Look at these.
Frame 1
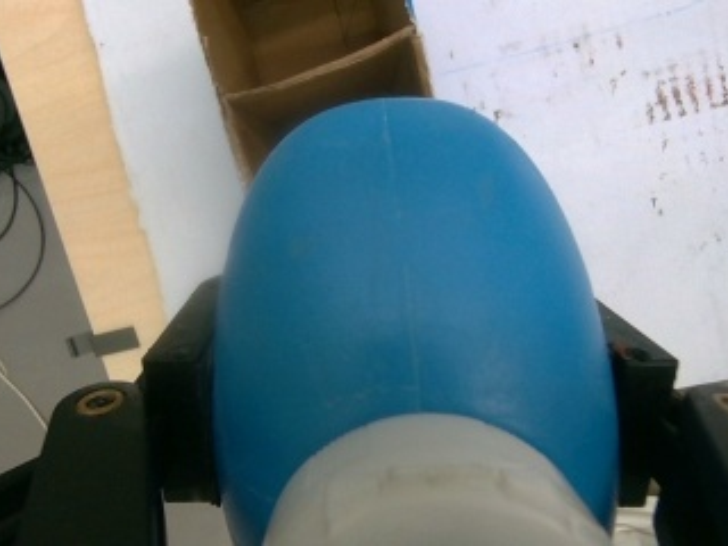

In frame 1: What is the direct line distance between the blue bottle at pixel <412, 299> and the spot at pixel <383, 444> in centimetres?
2.0 centimeters
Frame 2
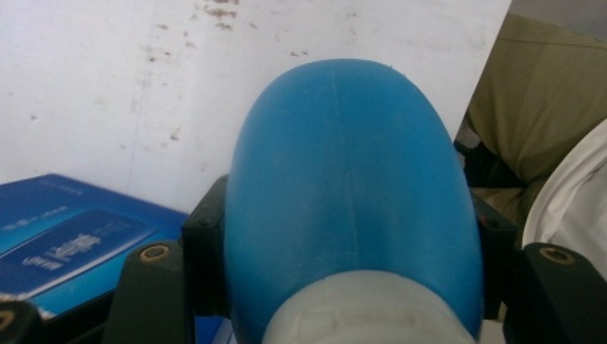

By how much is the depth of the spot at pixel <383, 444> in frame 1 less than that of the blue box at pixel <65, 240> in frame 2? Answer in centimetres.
17.4 centimeters
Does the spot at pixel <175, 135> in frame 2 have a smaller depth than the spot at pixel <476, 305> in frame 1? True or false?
false
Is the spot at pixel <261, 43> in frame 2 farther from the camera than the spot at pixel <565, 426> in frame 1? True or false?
true
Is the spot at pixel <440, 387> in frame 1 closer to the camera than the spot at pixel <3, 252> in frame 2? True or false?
true
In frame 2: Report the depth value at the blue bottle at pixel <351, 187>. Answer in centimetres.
7.1 centimeters
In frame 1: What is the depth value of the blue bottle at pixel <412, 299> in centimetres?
6.9 centimeters
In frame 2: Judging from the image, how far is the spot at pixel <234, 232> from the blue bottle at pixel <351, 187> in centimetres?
3.0 centimeters
